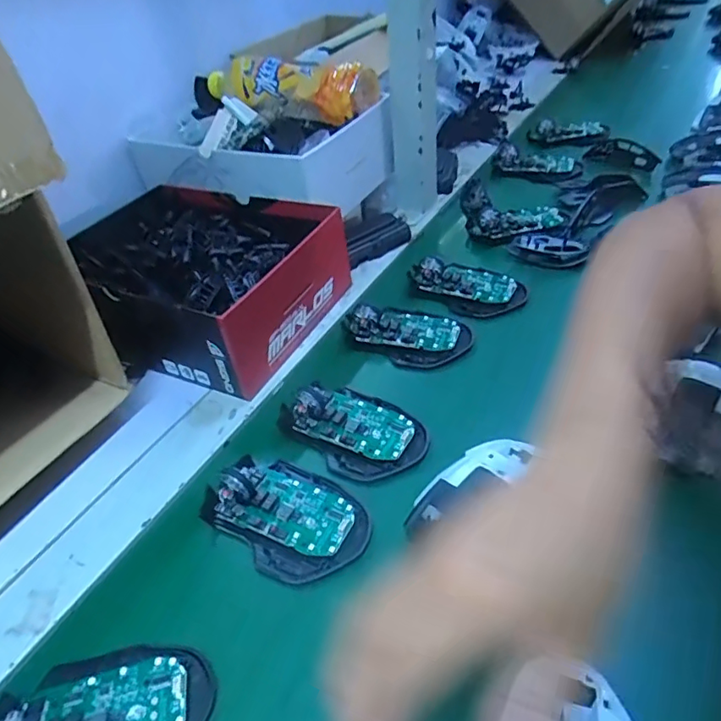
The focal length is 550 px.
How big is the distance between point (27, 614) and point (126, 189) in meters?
0.46

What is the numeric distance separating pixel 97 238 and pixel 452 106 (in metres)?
0.60

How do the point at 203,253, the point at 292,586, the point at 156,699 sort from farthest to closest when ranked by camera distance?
the point at 203,253
the point at 292,586
the point at 156,699

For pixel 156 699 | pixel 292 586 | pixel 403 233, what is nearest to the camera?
pixel 156 699

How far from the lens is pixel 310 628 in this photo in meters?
0.32

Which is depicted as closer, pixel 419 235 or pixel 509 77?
pixel 419 235

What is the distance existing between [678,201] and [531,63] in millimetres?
876

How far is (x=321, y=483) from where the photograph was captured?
0.39 m

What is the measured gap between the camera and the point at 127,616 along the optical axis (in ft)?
1.11

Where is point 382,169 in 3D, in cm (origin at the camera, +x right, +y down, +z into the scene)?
(2.5, -22.4, 64.2)

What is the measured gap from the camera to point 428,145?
640 millimetres

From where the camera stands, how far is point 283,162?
52.4 cm

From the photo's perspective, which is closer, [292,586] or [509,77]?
[292,586]

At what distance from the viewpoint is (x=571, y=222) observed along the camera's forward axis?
23.32 inches

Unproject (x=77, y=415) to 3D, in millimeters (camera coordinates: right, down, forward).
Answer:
(-226, 44, 436)

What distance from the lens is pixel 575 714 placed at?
24.5 cm

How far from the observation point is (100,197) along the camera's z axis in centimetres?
62.8

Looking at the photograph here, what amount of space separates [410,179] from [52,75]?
1.370 feet

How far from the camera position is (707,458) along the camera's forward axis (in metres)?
0.36

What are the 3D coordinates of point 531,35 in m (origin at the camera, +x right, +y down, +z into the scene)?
(0.341, -0.650, 1.094)

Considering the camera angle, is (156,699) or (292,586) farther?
(292,586)

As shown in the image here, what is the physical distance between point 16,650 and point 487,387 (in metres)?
0.37

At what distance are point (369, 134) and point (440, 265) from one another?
177 millimetres
